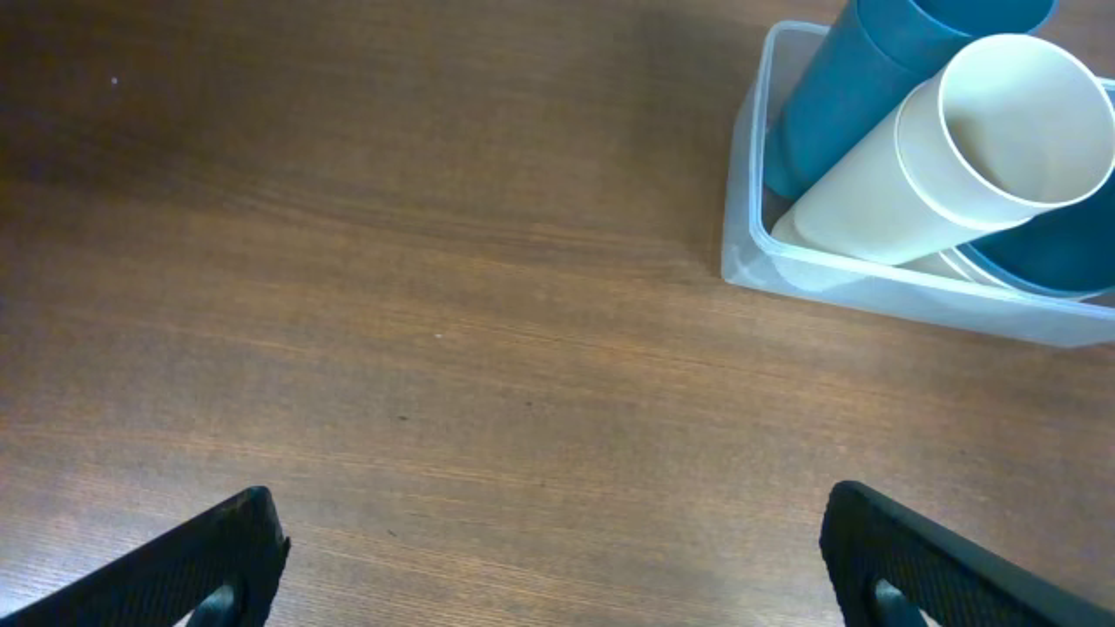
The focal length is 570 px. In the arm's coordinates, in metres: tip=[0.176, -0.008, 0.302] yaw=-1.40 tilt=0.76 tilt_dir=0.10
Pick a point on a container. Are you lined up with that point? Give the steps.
Container: at (763, 263)
Spot straight below the gripper: (527, 497)
Error right in the image: about 0.159 m
Error up in the image: about 0.156 m
Image right, in the arm's axes = (cos(yaw), sin(yaw)) = (cos(-1.40), sin(-1.40)) = (0.170, -0.985)
Image up, in the arm's axes = (-sin(yaw), cos(yaw)) = (0.985, 0.170)
Move = error right * image right + error up * image up = 0.159 * (0.170, -0.985) + 0.156 * (0.985, 0.170) = (0.181, -0.130) m
Target = tip + move = (0.176, -0.008) + (0.181, -0.130) = (0.357, -0.138) m
Length of the move = sqrt(0.181^2 + (-0.130)^2) = 0.223 m
Lined up (within 0.02 m)? 0.223 >= 0.02, so no
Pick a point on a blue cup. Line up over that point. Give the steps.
Blue cup: at (896, 37)
Spot straight below the gripper: (527, 497)
Error right in the image: about 0.189 m
Error up in the image: about 0.237 m
Image right, in the arm's axes = (cos(yaw), sin(yaw)) = (cos(-1.40), sin(-1.40)) = (0.170, -0.985)
Image up, in the arm's axes = (-sin(yaw), cos(yaw)) = (0.985, 0.170)
Move = error right * image right + error up * image up = 0.189 * (0.170, -0.985) + 0.237 * (0.985, 0.170) = (0.266, -0.146) m
Target = tip + move = (0.176, -0.008) + (0.266, -0.146) = (0.442, -0.154) m
Length of the move = sqrt(0.266^2 + (-0.146)^2) = 0.303 m
Already lined up (within 0.02 m)? 0.303 >= 0.02, so no
